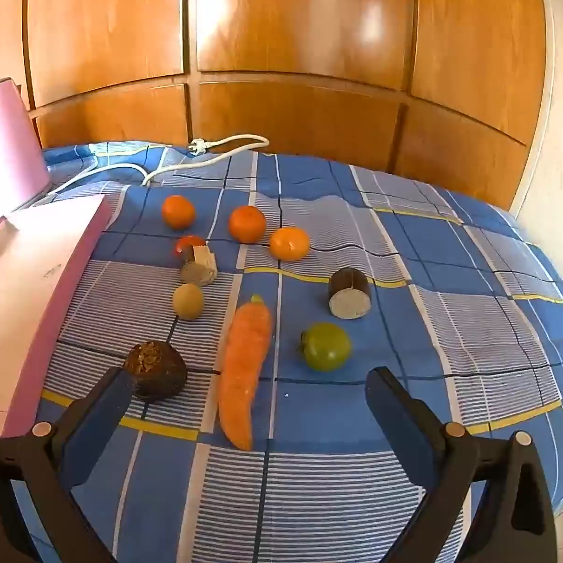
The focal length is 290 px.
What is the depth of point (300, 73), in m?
0.387
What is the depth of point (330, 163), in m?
0.449
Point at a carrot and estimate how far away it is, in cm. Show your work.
Position in the image: (248, 339)
Edges: (222, 367), (259, 374)
Span in pixels = sqrt((259 - 222)^2 + (374 - 367)^2) = 38 px
Actual span: about 2.3 cm
Distance from the camera = focal length * actual span / span in pixels = 290 * 2.3 / 38 = 17.6 cm
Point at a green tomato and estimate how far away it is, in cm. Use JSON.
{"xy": [325, 343], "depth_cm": 17.6}
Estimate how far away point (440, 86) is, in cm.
34.3
